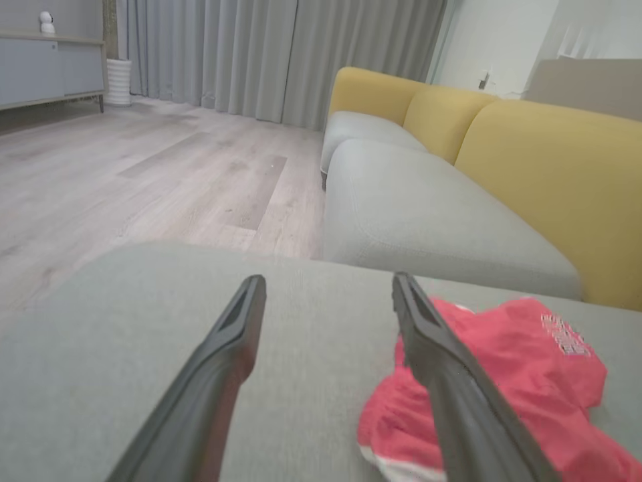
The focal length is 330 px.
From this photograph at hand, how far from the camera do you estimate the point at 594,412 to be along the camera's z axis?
29.8cm

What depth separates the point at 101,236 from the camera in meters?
1.092

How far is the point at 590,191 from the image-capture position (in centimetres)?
81.0

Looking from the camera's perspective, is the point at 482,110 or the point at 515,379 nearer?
the point at 515,379

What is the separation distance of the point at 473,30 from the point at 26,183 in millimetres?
2975

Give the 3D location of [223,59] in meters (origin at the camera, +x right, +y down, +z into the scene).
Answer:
(-1.017, -1.886, 3.449)

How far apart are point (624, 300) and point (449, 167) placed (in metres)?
0.859

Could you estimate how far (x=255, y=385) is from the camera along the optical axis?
0.271 meters

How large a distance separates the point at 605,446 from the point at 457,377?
27.8 centimetres

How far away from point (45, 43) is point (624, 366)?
2.825m

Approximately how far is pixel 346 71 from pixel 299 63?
3.127 ft

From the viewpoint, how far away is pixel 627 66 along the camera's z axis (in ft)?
3.695

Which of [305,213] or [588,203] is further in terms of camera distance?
[305,213]

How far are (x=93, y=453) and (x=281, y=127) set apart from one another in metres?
3.522

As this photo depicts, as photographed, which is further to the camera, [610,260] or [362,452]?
[610,260]

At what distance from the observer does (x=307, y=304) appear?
0.381 meters

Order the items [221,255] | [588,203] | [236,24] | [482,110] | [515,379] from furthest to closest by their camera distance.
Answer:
1. [236,24]
2. [482,110]
3. [588,203]
4. [221,255]
5. [515,379]

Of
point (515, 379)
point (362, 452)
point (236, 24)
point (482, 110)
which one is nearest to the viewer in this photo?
point (362, 452)

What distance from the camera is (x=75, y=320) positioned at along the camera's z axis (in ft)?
1.034

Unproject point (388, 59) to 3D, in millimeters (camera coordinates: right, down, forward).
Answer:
(705, -1904, 3474)

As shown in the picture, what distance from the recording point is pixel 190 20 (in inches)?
129.51

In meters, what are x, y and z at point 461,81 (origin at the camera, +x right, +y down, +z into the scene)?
(1.097, -1.246, 2.554)

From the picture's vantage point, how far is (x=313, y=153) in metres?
2.750
